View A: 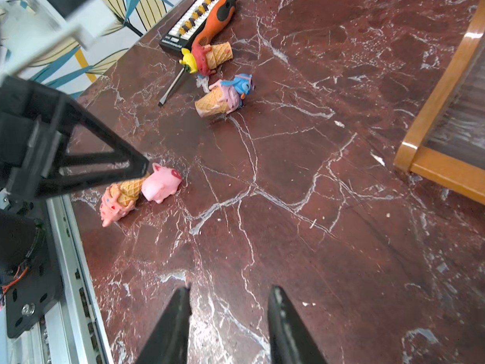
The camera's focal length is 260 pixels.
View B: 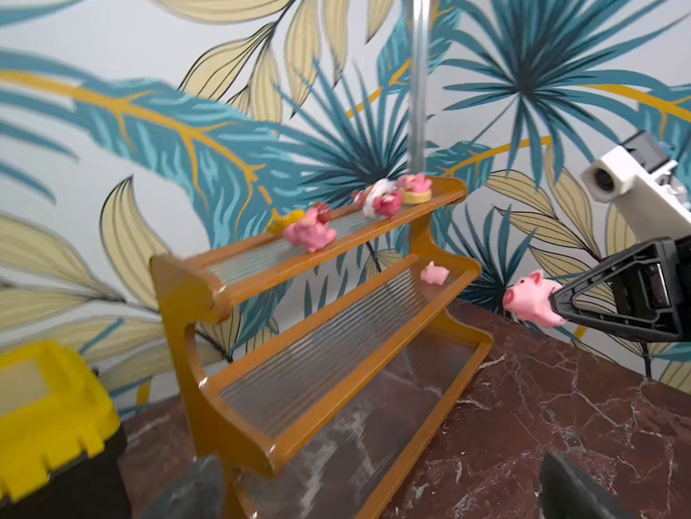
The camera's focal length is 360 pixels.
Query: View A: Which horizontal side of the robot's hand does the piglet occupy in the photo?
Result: left
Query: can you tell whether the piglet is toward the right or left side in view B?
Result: right
